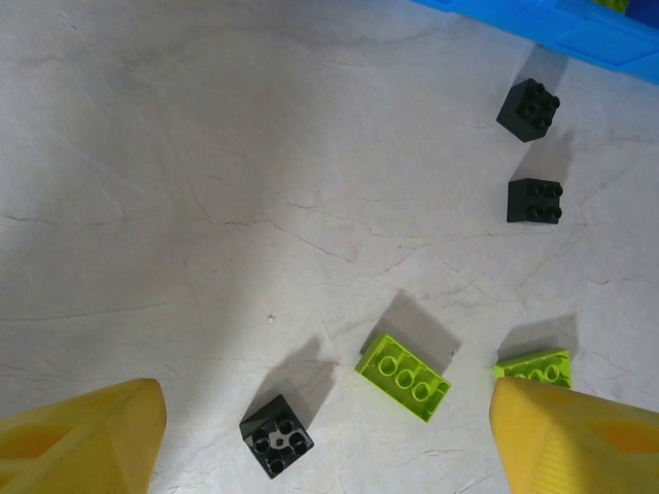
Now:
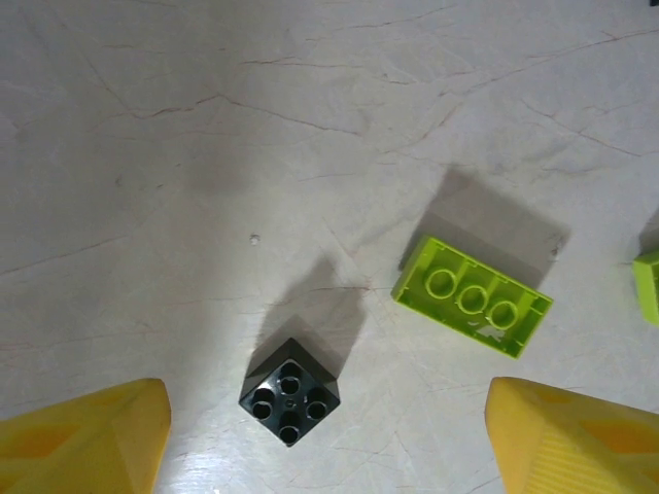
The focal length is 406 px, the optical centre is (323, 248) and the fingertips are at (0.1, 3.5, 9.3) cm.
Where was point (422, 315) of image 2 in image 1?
[374, 386]
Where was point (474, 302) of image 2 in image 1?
[405, 380]
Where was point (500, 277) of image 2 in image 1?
[422, 365]
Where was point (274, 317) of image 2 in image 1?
[272, 377]
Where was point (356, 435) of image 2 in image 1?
[311, 478]
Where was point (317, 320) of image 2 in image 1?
[301, 383]
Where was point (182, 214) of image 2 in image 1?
[225, 293]
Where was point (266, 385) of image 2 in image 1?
[264, 427]
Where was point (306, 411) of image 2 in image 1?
[291, 448]
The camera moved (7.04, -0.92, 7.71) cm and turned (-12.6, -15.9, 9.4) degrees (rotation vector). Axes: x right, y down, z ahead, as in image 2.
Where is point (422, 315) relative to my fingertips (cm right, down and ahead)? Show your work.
Match in image 1: (374, 386)
Lens distortion: small
With the camera's turn undone = (374, 386) rotated by (12.6, 15.9, -9.4) degrees = (506, 279)
Shift in x = 506 − 422 = 84 px
Pixels from centre = 506 − 323 = 183 px
Depth = (focal length × move right − pixels from centre × move ahead) / shift = (406 × 7.04 − 183 × 7.71) / 84 = (2858.24 − 1410.93) / 84 = 1447.31 / 84 = 17.2 cm
Right of the camera = (x − centre x) × depth / focal length = (422 − 323) × 17.2 / 406 = 4.2 cm
Down from the camera = (y − centre y) × depth / focal length = (315 − 248) × 17.2 / 406 = 2.8 cm
From the fingertips = (right, down, depth) − fingertips = (4.2, 2.8, 17.2) − (0.1, 3.5, 9.3) = (4.1, -0.7, 7.9) cm
Between the fingers? no
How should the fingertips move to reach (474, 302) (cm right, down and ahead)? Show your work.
Match in image 1: (405, 380)
Lens distortion: small
With the camera's turn undone = (405, 380) rotated by (12.6, 15.9, -9.4) degrees = (541, 270)
Shift in x = 541 − 474 = 67 px
Pixels from centre = 541 − 323 = 218 px
Depth = (focal length × move right − pixels from centre × move ahead) / shift = (406 × 7.04 − 218 × 7.71) / 67 = (2858.24 − 1680.78) / 67 = 1177.46 / 67 = 17.6 cm
Right of the camera = (x − centre x) × depth / focal length = (474 − 323) × 17.6 / 406 = 6.5 cm
Down from the camera = (y − centre y) × depth / focal length = (302 − 248) × 17.6 / 406 = 2.3 cm
From the fingertips = (right, down, depth) − fingertips = (6.5, 2.3, 17.6) − (0.1, 3.5, 9.3) = (6.4, -1.2, 8.3) cm
Between the fingers? no
